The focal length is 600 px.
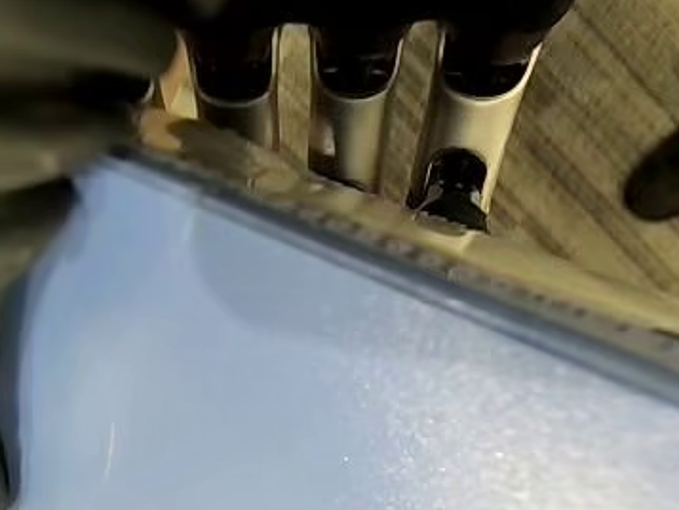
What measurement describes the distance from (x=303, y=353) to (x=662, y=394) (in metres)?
0.033

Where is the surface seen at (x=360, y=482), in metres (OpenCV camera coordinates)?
(0.003, 0.027, 0.070)

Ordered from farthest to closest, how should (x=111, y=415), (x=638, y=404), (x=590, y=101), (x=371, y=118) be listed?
1. (x=590, y=101)
2. (x=371, y=118)
3. (x=111, y=415)
4. (x=638, y=404)

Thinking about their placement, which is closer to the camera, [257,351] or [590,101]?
[257,351]

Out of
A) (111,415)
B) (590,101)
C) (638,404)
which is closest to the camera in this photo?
(638,404)

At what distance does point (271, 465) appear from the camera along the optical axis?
0.074 meters

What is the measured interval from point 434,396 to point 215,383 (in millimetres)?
26

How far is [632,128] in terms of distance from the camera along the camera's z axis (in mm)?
643

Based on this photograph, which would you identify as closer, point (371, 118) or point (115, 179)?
point (115, 179)

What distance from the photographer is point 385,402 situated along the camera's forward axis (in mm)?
66

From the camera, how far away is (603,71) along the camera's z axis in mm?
628

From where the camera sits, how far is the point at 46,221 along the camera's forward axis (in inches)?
2.78

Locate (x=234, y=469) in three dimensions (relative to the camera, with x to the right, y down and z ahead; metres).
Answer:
(-0.013, 0.028, 0.076)

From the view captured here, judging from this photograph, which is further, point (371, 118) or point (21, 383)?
point (371, 118)

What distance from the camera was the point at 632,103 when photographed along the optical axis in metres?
0.635

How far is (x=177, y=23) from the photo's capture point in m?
0.071

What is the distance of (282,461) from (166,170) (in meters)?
0.038

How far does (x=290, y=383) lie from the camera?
0.069 metres

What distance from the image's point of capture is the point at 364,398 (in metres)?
0.067

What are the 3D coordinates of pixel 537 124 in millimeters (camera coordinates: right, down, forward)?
(183, -121, 650)

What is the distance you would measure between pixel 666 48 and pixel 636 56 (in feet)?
0.075

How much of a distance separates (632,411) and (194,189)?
1.90 inches
